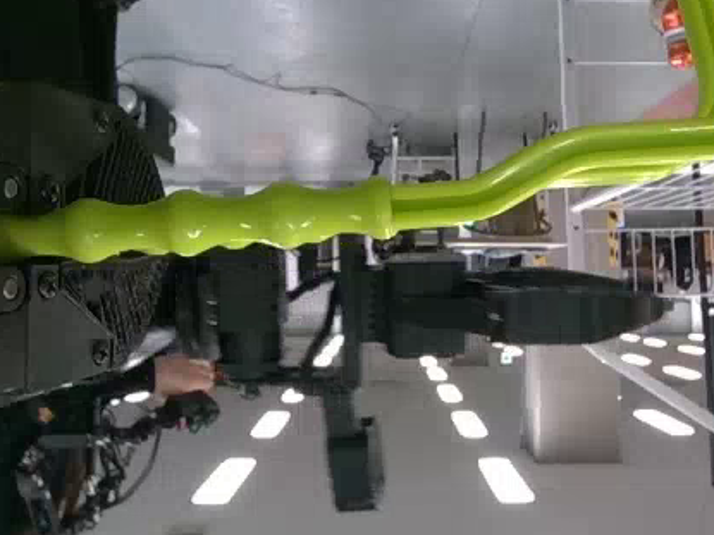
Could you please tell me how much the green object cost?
Sorry, the photo can't tell me its price.
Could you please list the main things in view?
Green handle, black gripper parts, robotic equipment, a person's hand, wire racks, ceiling lights, a pillar
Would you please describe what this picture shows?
A sideways view of a large indoor space with rows of ceiling lights, where a black gripper holds a bright green, ridged handle and other robotic equipment and wire racks are visible behind it.
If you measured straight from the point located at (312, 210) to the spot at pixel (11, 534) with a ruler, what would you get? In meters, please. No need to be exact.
1.38 meters
